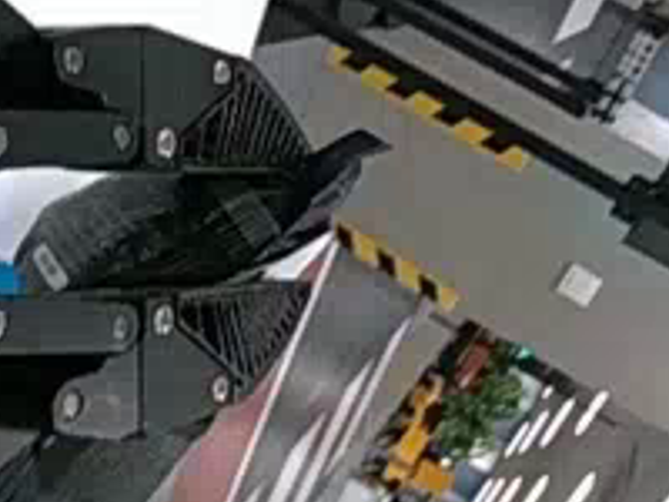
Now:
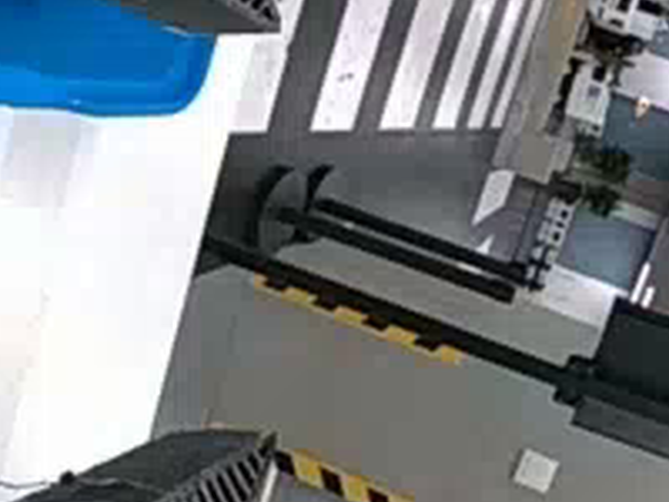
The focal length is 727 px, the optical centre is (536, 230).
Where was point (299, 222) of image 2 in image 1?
[381, 3]
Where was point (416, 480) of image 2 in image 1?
[466, 274]
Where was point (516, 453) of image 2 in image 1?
[564, 265]
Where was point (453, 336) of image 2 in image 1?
[524, 138]
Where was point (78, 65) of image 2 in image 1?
out of view
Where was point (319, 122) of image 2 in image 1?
out of view
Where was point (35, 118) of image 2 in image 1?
out of view
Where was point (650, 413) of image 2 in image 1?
out of view
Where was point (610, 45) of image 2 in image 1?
out of view
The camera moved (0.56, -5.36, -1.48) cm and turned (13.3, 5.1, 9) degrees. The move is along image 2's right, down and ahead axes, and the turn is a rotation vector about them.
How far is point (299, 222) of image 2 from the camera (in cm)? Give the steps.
Same point in image 1: (381, 3)
Lens distortion: small
With the camera's turn undone = (381, 3) rotated by (-13.3, -5.1, -9) degrees = (299, 206)
Disparity in y = 206 − 222 = -16 px
Pixels from centre = 206 − 230 = -24 px
Depth = (focal length × move down − pixels from centre × move ahead) ÷ disparity = (727 × (-5.36) − (-24) × (-1.48)) ÷ (-16) = (-3896.72 − 35.52) ÷ (-16) = -3932.24 ÷ (-16) = 245.8 cm
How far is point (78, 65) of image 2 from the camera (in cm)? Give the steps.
Same point in image 1: out of view, so can't triangulate
Estimated depth ≈ 31.3 cm
